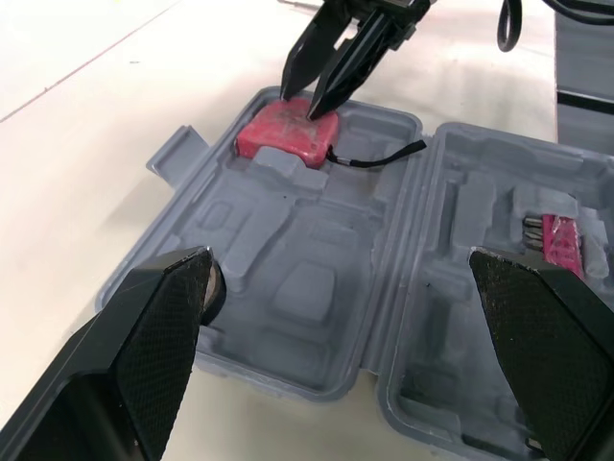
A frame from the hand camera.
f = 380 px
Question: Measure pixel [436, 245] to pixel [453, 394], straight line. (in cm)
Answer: 7.3 cm

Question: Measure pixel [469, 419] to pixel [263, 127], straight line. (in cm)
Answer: 19.9 cm

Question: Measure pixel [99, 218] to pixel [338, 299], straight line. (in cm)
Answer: 14.8 cm

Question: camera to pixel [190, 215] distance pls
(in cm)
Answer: 21.2 cm

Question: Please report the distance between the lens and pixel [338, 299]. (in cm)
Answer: 18.4 cm

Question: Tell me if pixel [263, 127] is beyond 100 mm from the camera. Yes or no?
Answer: yes

